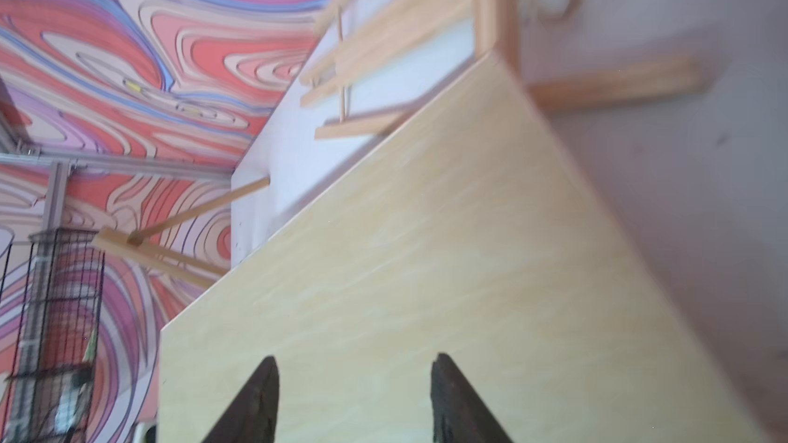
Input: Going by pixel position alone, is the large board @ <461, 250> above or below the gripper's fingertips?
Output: Above.
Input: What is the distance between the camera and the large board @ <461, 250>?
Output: Approximately 16.0 cm.
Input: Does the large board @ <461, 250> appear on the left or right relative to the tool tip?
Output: Right.
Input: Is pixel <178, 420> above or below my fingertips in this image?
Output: Below.
